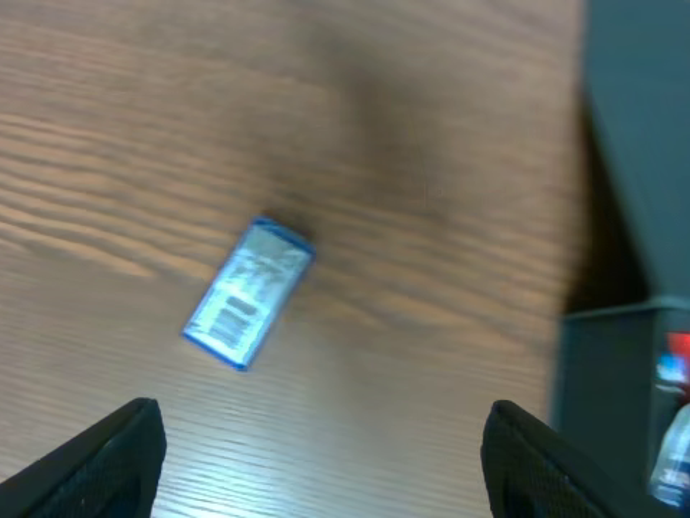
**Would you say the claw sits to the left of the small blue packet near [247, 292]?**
no

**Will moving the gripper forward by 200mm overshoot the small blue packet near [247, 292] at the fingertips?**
yes

